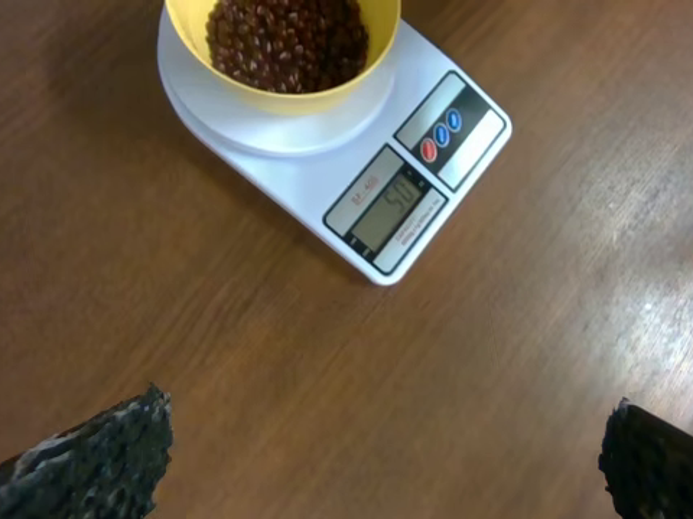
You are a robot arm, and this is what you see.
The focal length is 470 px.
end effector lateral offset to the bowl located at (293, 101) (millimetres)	left by 52
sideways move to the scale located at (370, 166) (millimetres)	left by 15
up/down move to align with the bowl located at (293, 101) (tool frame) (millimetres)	up by 39
